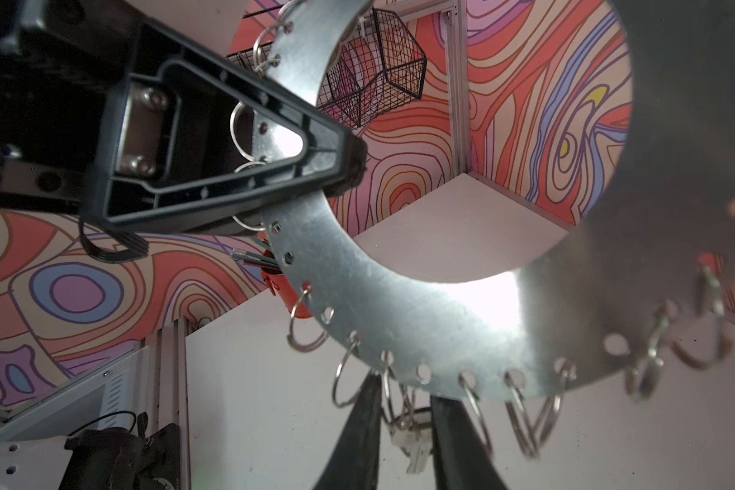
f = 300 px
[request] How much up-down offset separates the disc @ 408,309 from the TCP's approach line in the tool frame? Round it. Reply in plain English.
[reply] Aligning the fingers with the disc @ 408,309, as seen in the wrist camera, takes a vertical move of 3 centimeters up.
